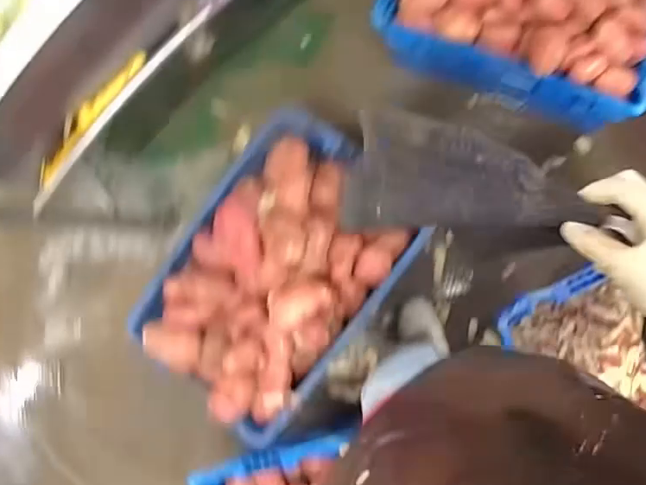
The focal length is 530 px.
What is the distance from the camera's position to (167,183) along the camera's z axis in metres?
1.388

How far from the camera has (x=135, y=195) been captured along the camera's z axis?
138.8 centimetres

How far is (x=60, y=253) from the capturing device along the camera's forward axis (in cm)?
142.4

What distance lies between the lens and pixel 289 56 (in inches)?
51.86

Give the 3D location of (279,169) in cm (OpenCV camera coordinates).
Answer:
(-8.7, -14.1, 101.7)

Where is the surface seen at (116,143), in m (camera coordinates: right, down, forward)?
(-0.590, -0.289, 1.403)

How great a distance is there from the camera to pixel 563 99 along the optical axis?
0.992 metres

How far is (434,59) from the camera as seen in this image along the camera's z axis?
1089mm

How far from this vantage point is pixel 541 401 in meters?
0.503

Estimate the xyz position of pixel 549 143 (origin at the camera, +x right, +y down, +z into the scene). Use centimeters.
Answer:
(54.6, -26.1, 121.5)

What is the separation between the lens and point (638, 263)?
308mm

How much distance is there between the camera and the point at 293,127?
996mm
